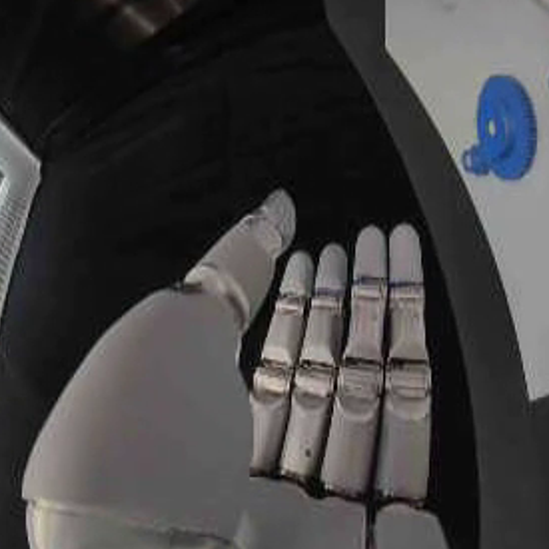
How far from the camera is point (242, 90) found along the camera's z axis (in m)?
1.012

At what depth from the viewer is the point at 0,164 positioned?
1009 mm

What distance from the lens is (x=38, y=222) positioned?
3.613 feet

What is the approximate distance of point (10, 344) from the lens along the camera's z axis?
0.885 metres

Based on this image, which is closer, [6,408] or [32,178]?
[6,408]

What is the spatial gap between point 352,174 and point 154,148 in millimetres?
775

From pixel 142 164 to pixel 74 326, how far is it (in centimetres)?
59.5

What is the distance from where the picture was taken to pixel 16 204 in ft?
3.609

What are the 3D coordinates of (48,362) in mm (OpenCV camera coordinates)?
(-896, 263, 806)

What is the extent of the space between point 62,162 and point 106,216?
66.9 centimetres

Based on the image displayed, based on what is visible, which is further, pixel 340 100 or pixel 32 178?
pixel 32 178

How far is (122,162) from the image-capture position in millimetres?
1046

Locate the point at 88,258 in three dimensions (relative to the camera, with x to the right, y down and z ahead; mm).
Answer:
(-733, -72, 916)

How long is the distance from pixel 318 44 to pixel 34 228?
62.54 inches

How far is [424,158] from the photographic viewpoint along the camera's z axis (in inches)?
13.00

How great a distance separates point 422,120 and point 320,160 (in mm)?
541

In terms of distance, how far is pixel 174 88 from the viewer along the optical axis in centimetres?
112.9

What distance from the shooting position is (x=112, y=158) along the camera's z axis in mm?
1077

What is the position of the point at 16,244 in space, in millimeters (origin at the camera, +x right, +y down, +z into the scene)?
(-1443, -194, 1086)

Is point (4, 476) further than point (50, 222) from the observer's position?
No

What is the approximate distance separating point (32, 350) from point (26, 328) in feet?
0.408
